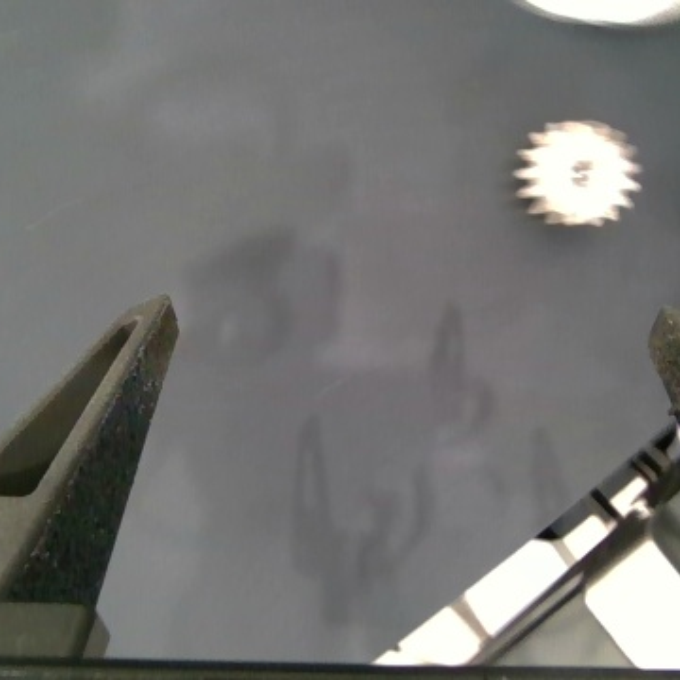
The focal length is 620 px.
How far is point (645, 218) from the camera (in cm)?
29.0
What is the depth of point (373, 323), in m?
0.273
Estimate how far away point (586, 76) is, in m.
0.274
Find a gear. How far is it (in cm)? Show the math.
Pixel: (578, 170)
Opposite edges: (516, 173), (631, 173)
Apparent span = 631 − 516 = 115 px
Real span ≈ 4.8 cm
Distance from the camera = focal length × real span / apparent span = 620 × 4.8 / 115 = 25.9 cm
